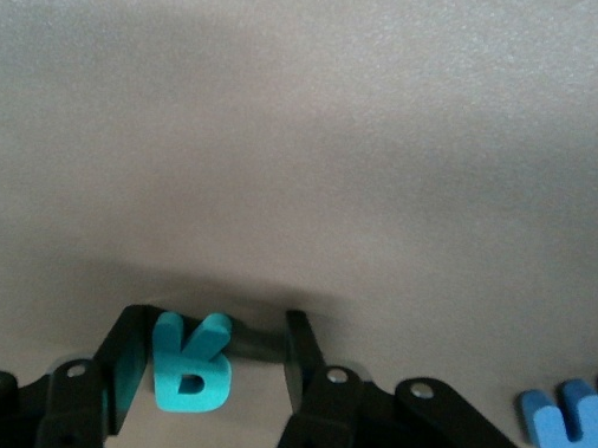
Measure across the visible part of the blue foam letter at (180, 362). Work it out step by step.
Actual size ≈ 2.4 cm
Edge pixels: (154, 362), (228, 362)
Apparent size = 228 - 154 = 74 px
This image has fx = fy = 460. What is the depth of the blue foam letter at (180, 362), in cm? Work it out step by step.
Depth = focal length · actual size / apparent size = 460 · 2.4 / 74 = 14.9 cm
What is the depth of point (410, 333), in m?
0.153
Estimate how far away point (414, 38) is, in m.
0.129
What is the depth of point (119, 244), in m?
0.147
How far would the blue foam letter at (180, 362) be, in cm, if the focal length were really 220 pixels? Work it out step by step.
Depth = focal length · actual size / apparent size = 220 · 2.4 / 74 = 7.1 cm
